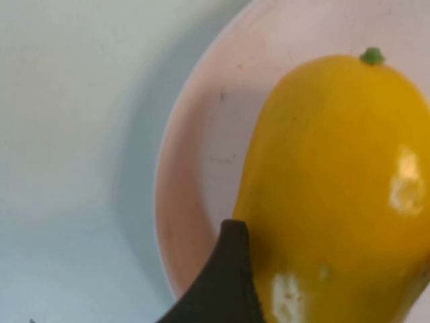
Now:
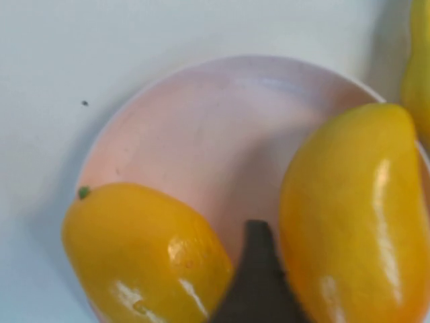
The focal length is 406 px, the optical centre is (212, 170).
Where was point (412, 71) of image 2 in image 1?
out of view
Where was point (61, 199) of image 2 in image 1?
[141, 127]
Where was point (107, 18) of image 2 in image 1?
out of view
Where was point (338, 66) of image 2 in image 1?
out of view
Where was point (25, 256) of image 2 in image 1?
[82, 196]
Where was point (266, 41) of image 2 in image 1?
out of view
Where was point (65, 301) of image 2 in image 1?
[127, 259]
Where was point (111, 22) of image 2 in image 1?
out of view
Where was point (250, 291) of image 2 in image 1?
on the gripper
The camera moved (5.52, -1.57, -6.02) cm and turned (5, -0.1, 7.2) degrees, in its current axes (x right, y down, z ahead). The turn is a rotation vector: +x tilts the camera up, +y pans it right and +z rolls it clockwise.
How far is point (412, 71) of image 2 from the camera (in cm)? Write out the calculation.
Same point in image 1: out of view, so can't triangulate
Estimated depth: about 18.9 cm
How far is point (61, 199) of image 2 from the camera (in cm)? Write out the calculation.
Same point in image 1: (141, 127)
Lens distortion: small
With the camera's turn undone = (141, 127) rotated by (-5, 0.1, -7.2) degrees = (139, 172)
Shift in x = 139 - 61 = 78 px
Pixels from centre = 139 - 212 = -73 px
Depth = (focal length * move right - pixels from centre * move ahead) / shift = (406 * 5.52 - (-73) * (-6.02)) / 78 = (2241.12 - 439.46) / 78 = 1801.66 / 78 = 23.1 cm
